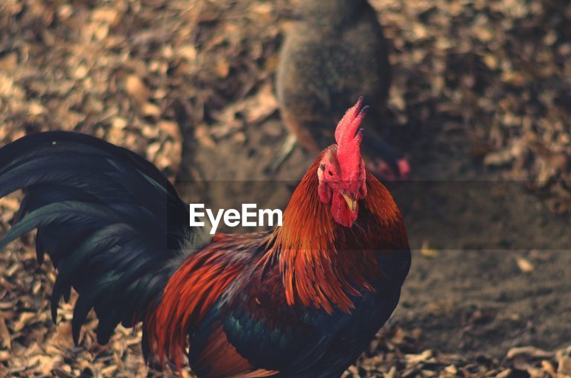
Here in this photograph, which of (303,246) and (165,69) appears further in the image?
(165,69)

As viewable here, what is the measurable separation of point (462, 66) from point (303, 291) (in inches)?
138

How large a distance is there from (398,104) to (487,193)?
1007mm

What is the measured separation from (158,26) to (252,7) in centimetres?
77

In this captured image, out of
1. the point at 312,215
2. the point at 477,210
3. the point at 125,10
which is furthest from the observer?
the point at 125,10

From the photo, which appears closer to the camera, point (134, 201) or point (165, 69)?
point (134, 201)

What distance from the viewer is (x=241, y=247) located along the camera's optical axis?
14.9 feet

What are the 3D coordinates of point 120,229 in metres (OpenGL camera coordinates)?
(-0.80, -0.19, -4.40)

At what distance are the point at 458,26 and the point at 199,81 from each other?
7.03 ft

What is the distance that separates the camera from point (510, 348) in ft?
18.1

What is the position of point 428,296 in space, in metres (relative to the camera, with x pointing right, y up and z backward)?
(0.91, -0.68, -5.73)

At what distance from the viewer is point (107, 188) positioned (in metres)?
4.39

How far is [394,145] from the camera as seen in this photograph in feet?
21.5

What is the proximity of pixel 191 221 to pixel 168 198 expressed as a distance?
0.76ft

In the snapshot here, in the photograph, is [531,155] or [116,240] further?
[531,155]

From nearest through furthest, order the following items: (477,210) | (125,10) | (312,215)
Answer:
(312,215) → (477,210) → (125,10)

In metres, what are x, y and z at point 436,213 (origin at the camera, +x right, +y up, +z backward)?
(1.03, -0.17, -6.15)

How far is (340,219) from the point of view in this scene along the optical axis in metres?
3.93

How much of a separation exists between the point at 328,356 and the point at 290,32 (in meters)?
2.89

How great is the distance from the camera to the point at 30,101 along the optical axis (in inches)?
270

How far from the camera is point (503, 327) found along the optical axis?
18.4 feet

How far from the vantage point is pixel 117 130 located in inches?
261

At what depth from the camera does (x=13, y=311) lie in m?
5.66
